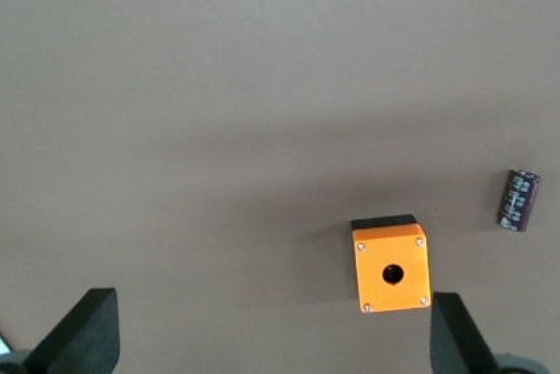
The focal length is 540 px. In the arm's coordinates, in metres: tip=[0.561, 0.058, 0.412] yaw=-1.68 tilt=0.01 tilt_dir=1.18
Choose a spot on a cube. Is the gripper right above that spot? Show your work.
Cube: at (391, 264)
Going straight down, the gripper lands at: (306, 123)
Gap right in the image ~ 0.084 m
Gap up in the image ~ -0.136 m
Image right, in the arm's axes = (cos(yaw), sin(yaw)) = (cos(-1.68), sin(-1.68)) = (-0.109, -0.994)
Image up, in the arm's axes = (-sin(yaw), cos(yaw)) = (0.994, -0.109)
Move = gap right * image right + gap up * image up = 0.084 * (-0.109, -0.994) + (-0.136) * (0.994, -0.109) = (-0.144, -0.069) m
Goal = tip + move = (0.561, 0.058) + (-0.144, -0.069) = (0.417, -0.011) m
Distance to move = sqrt((-0.144)**2 + (-0.069)**2) = 0.160 m
Lined up (within 0.02 m)? 0.160 >= 0.02, so no
